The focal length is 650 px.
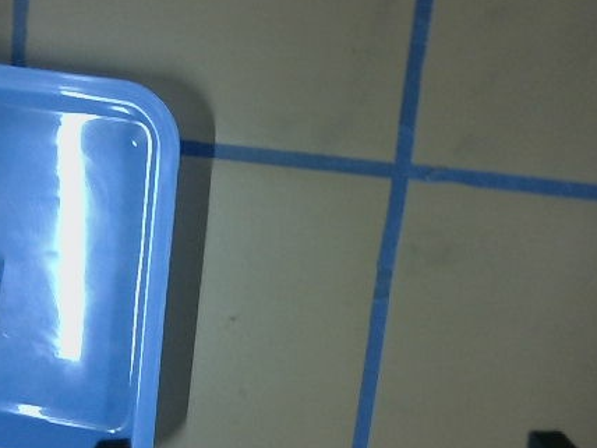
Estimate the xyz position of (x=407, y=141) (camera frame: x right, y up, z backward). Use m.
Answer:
(0.065, 0.049, -0.387)

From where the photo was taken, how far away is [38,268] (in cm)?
42.6

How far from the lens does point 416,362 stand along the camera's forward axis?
1.369 feet

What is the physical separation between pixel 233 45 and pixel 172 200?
99 millimetres

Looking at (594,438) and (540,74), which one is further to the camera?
(594,438)

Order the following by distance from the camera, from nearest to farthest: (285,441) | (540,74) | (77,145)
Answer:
(540,74)
(77,145)
(285,441)

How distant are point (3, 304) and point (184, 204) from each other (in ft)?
0.483

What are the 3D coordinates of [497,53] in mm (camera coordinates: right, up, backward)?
(113, 97, -372)

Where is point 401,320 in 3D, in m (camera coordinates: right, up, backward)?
(0.064, -0.061, -0.412)

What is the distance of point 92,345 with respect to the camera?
43.4cm

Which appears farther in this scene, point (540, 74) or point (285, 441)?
point (285, 441)

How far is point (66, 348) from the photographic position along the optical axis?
43.7 centimetres

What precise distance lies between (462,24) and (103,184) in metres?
0.237

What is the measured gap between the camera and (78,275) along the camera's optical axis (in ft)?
1.392

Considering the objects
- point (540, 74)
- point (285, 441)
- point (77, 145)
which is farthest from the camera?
point (285, 441)

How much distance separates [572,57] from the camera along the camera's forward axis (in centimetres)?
36.9

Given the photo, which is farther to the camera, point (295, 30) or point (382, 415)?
point (382, 415)

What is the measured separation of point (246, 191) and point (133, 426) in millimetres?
169

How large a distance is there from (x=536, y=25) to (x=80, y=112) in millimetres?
274

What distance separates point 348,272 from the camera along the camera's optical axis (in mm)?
408

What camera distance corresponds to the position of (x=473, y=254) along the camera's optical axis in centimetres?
39.9

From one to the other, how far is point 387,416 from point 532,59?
23.8 cm

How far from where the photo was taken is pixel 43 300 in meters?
0.431
